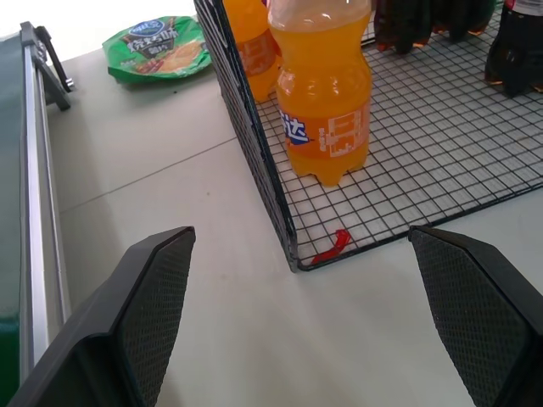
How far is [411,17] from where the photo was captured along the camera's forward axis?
325 millimetres

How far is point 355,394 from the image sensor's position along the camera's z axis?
16.1cm

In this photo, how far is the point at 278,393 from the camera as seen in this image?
168 millimetres

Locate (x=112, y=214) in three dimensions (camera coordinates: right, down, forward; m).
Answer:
(-0.133, 0.008, 0.282)

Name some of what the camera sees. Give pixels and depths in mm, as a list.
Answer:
- orange drink bottle [327,94]: 201 mm

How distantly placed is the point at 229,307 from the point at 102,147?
23.8cm

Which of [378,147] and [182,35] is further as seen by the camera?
[182,35]

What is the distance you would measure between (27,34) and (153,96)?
171 millimetres

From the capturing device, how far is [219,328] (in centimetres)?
19.8

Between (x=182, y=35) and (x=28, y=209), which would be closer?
(x=28, y=209)

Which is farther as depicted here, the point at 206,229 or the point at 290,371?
the point at 206,229

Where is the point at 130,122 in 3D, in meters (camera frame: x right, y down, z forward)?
(-0.154, -0.090, 0.365)

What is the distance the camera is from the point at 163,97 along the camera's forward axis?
386 millimetres

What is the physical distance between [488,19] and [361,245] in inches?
11.87

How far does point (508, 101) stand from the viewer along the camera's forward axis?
11.27 inches

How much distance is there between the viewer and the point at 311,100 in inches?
8.04

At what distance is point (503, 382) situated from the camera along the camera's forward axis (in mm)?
63

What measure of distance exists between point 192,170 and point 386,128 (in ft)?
0.573
